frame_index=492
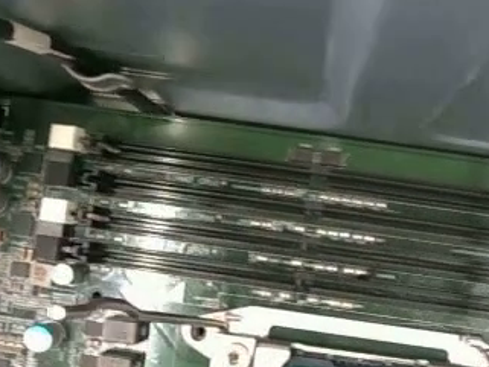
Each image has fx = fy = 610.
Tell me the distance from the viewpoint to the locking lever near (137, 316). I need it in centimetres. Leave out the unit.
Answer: 18
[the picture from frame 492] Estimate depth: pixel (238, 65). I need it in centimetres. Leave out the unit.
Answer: 15
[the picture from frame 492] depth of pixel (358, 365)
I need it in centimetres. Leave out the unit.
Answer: 17
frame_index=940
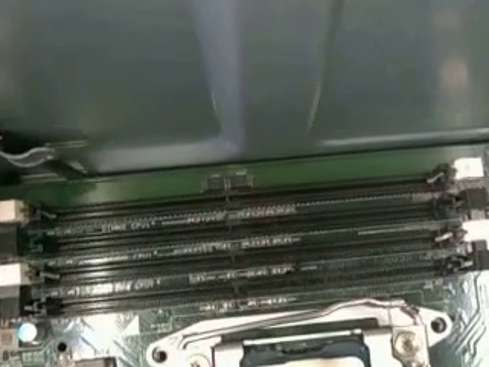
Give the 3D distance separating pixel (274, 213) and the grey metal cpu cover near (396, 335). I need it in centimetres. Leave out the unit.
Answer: 6
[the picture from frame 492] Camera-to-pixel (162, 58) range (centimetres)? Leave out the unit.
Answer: 15
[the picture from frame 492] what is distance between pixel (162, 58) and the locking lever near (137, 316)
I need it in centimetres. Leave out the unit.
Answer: 8
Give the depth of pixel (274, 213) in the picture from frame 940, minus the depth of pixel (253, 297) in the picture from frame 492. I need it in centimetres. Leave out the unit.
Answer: 3
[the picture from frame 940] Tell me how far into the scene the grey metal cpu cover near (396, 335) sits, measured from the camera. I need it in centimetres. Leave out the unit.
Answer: 19
